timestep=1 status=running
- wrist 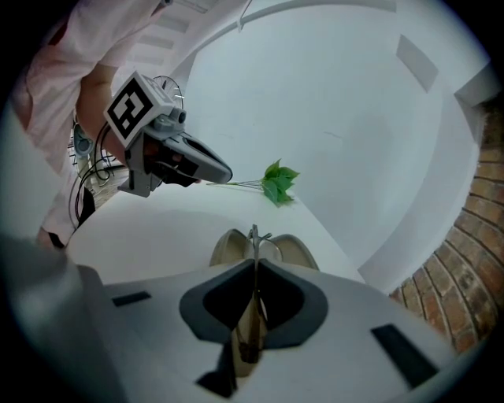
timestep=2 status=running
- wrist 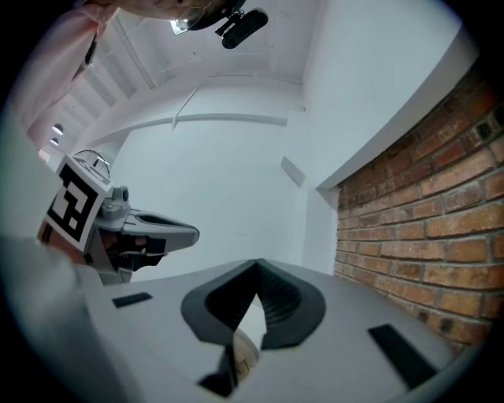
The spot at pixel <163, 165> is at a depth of 96.2cm.
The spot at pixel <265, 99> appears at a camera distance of 109.8cm.
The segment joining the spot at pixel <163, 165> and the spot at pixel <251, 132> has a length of 90.7cm.
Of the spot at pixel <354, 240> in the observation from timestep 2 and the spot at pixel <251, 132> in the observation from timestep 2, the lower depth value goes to the spot at pixel <354, 240> in the observation from timestep 2.
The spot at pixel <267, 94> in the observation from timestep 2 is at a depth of 112.8cm.
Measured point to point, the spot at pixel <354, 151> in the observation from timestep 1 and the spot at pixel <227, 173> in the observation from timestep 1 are 54.7cm apart.
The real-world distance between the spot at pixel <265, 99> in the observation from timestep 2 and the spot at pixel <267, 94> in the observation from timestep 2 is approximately 12.0cm.
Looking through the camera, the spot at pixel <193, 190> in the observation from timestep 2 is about 88.4cm away.
